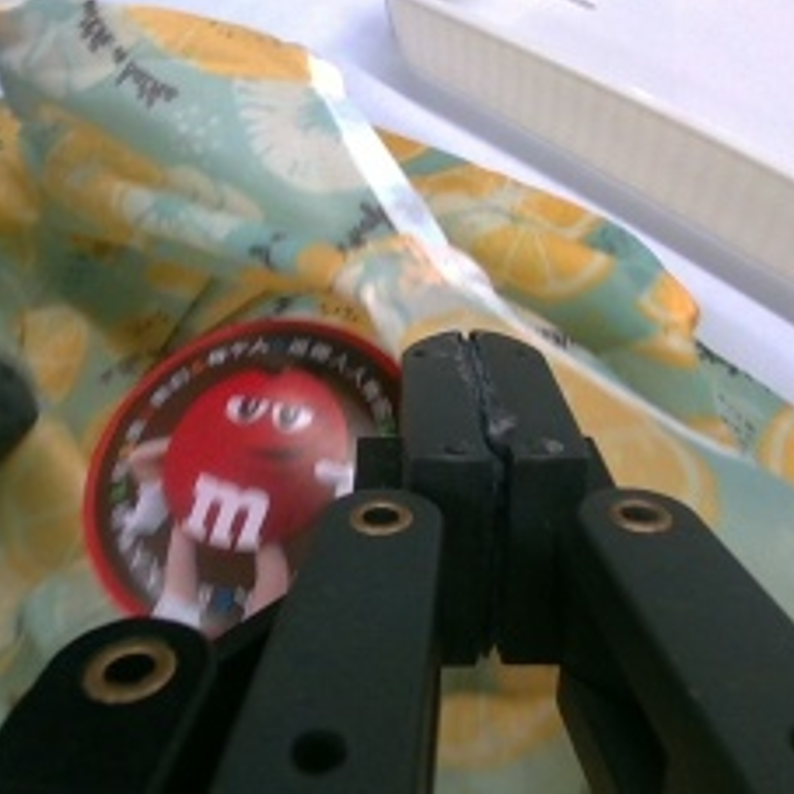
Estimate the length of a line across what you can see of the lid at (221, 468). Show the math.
Actual span: about 5.9 cm
Opposite edges: (127, 604), (321, 326)
Apparent span = sqrt((321 - 127)^2 + (604 - 326)^2) = 339 px
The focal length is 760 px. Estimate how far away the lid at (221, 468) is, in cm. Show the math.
Depth = focal length * actual span / apparent span = 760 * 5.9 / 339 = 13.2 cm
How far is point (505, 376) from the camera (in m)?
0.099
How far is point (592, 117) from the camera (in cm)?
23.8
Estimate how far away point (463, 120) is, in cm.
28.1
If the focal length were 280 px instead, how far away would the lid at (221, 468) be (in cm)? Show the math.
Depth = focal length * actual span / apparent span = 280 * 5.9 / 339 = 4.9 cm
